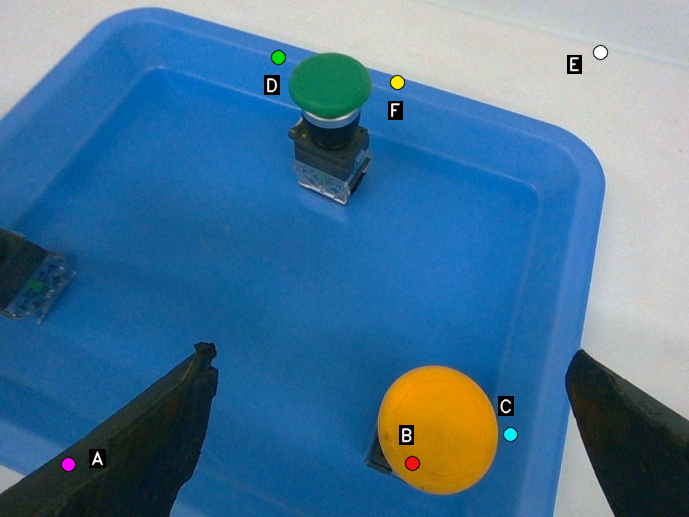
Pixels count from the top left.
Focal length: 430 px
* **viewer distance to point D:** 28 centimetres
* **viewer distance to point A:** 7 centimetres
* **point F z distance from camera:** 27 centimetres
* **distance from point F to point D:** 8 centimetres
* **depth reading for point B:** 14 centimetres
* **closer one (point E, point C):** point C
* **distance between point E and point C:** 33 centimetres
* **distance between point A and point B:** 10 centimetres
